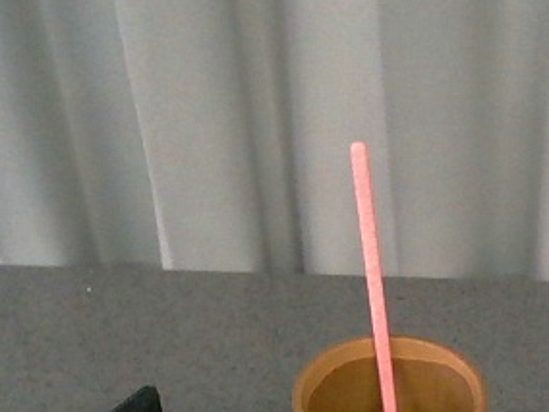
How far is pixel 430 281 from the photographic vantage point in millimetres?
632

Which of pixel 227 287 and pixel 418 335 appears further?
pixel 227 287

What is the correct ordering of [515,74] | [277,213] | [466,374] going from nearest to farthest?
[466,374] < [515,74] < [277,213]

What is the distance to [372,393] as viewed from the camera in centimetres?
35.4

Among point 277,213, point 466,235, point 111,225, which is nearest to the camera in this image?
point 466,235

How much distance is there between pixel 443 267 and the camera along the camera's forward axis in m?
0.641

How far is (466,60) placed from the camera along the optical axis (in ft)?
1.824

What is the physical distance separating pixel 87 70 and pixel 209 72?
0.125 m

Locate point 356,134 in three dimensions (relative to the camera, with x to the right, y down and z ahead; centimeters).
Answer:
(6.3, -5.4, 58.7)

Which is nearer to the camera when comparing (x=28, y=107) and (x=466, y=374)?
(x=466, y=374)

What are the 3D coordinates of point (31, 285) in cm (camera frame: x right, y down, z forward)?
(-20.1, 6.8, 68.7)

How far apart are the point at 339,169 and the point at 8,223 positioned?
11.61 inches

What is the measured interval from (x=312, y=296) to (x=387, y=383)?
292mm

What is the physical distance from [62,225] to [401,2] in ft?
1.190

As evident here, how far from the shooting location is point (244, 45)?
0.605 m

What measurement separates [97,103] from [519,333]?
0.393m

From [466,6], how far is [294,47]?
0.130 m

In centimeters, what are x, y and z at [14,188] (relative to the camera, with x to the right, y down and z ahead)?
(-21.3, -1.4, 68.5)

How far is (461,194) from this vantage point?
60.8 cm

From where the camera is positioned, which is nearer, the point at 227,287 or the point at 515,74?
the point at 515,74

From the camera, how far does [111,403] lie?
538mm

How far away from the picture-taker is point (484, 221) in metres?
0.627

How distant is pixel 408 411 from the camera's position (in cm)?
35.5
